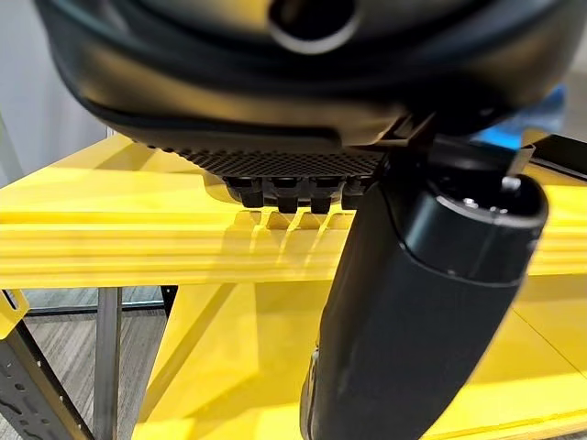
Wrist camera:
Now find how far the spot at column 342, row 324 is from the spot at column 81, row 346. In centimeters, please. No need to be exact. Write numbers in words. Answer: One hundred thirteen centimetres
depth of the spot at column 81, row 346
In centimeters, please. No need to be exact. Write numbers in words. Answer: Eighty-seven centimetres
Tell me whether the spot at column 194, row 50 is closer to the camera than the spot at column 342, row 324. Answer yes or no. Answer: Yes
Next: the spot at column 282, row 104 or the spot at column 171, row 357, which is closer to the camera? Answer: The spot at column 282, row 104
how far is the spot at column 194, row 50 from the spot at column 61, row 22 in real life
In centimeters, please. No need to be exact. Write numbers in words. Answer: Two centimetres
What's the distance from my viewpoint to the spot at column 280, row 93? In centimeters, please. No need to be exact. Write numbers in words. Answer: Five centimetres
